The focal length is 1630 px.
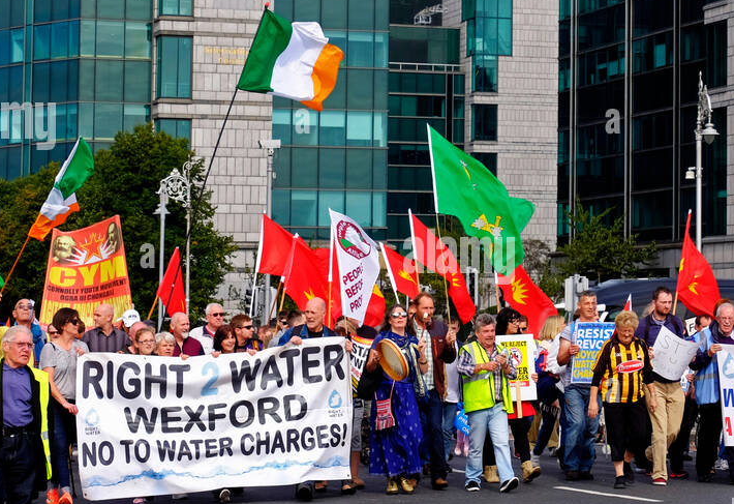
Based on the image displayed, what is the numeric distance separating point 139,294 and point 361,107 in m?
19.9

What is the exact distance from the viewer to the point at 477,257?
6167 cm

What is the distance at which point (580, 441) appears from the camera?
17.9 m

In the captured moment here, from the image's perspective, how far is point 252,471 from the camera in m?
16.0

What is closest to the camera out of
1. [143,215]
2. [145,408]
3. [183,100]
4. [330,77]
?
[145,408]

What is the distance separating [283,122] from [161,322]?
179 ft

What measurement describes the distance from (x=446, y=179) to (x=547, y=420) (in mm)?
3742

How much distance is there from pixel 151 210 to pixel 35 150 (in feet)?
61.4

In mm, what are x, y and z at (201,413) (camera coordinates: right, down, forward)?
(-1610, 1568, 15917)

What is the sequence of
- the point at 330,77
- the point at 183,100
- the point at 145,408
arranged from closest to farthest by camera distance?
the point at 145,408 < the point at 330,77 < the point at 183,100

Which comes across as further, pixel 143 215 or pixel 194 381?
pixel 143 215

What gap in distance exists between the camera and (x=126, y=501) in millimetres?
16181

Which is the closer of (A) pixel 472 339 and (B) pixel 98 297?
(A) pixel 472 339

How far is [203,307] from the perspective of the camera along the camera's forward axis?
63074 millimetres

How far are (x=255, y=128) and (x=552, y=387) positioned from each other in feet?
194

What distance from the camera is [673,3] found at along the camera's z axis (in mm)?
68820

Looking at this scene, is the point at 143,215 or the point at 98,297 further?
the point at 143,215

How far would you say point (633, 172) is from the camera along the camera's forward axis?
7198 centimetres

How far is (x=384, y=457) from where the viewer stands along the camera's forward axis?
1649 cm

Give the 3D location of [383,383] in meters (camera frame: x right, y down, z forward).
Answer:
(0.16, 1.34, 16.58)

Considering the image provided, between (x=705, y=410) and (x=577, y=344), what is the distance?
1.59m

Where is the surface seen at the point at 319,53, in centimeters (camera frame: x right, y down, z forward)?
(-63, -268, 2219)

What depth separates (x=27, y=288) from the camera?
6927cm
